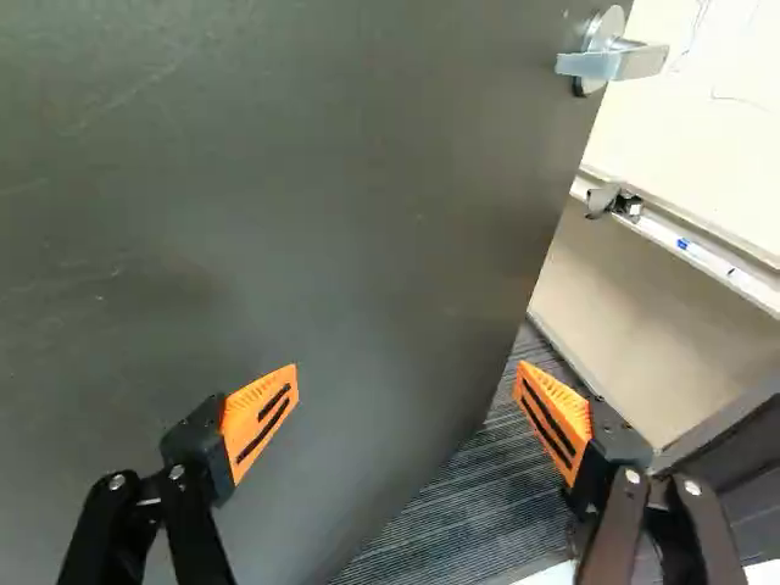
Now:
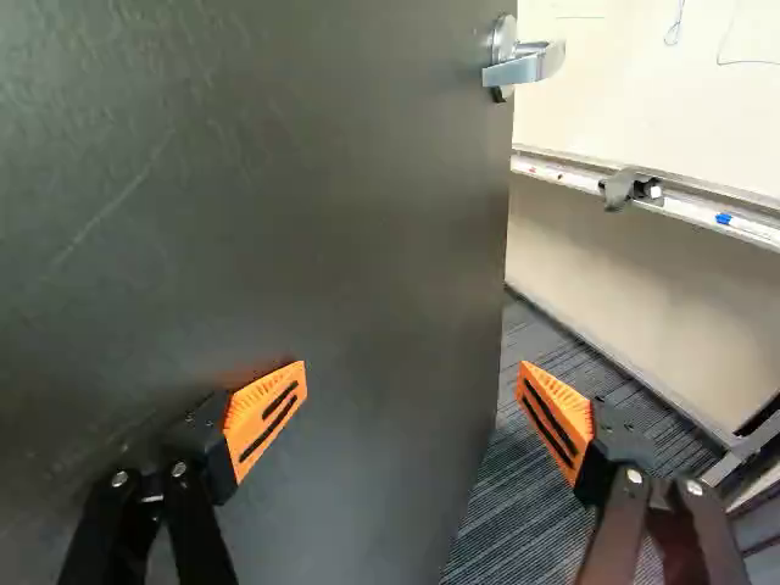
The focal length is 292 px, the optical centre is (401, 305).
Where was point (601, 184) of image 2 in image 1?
[588, 192]
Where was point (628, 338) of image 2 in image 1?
[588, 346]
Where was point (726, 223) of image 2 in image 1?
[684, 248]
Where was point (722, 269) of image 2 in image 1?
[679, 295]
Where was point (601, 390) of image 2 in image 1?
hidden
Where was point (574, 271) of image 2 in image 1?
[558, 275]
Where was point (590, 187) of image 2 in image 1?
[581, 194]
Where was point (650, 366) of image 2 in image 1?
[601, 374]
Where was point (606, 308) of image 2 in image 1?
[576, 315]
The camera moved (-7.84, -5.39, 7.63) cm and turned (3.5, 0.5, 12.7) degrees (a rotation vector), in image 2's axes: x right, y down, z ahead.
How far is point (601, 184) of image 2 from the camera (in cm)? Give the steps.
Match in image 1: (588, 192)
Lens distortion: small
With the camera's turn undone = (588, 192) rotated by (-3.5, -0.5, -12.7) degrees = (553, 176)
Disparity in x = 553 - 601 = -48 px
Pixels from centre = 553 - 401 = 152 px
Depth = (focal length * move right - pixels from centre * move ahead) / disparity = (292 * (-7.84) - 152 * 7.63) / (-48) = (-2289.28 - 1159.76) / (-48) = -3449.04 / (-48) = 71.9 cm
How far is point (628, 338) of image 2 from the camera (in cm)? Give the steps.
Match in image 1: (588, 346)
Lens distortion: small
With the camera's turn undone = (588, 346) rotated by (-3.5, -0.5, -12.7) degrees = (592, 322)
Disparity in x = 592 - 628 = -36 px
Pixels from centre = 592 - 401 = 191 px
Depth = (focal length * move right - pixels from centre * move ahead) / disparity = (292 * (-7.84) - 191 * 7.63) / (-36) = (-2289.28 - 1457.33) / (-36) = -3746.61 / (-36) = 104.1 cm
